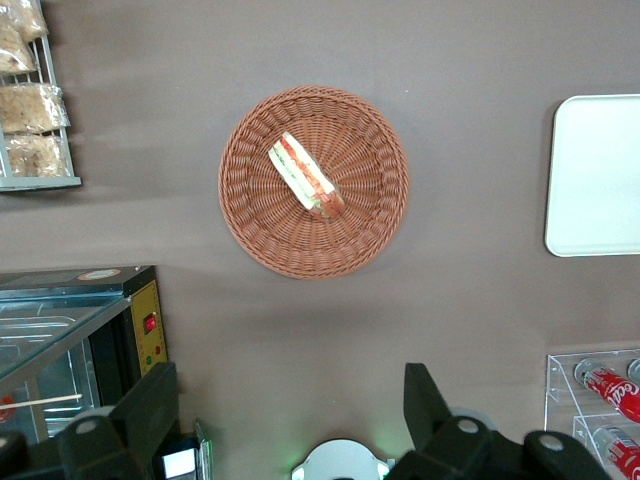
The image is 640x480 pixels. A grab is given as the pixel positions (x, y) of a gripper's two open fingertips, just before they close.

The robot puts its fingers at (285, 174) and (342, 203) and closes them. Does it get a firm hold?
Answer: No

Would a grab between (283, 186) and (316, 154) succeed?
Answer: Yes

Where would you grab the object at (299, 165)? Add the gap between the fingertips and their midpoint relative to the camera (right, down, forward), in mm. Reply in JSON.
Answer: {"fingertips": [[284, 201], [330, 160]], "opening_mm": 87, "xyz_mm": [-22, -91, 550]}

